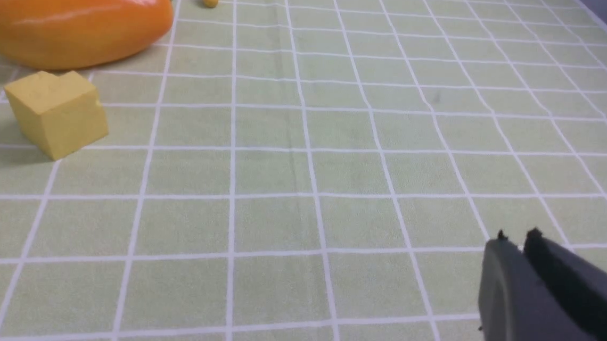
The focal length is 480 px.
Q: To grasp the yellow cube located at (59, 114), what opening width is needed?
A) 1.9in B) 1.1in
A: A) 1.9in
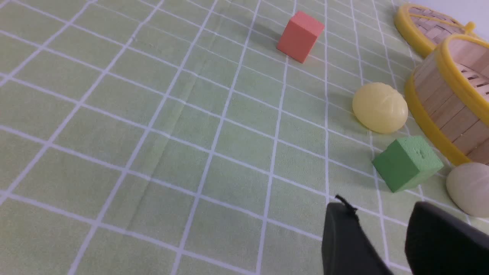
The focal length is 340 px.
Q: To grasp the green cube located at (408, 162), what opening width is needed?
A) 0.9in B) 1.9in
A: B) 1.9in
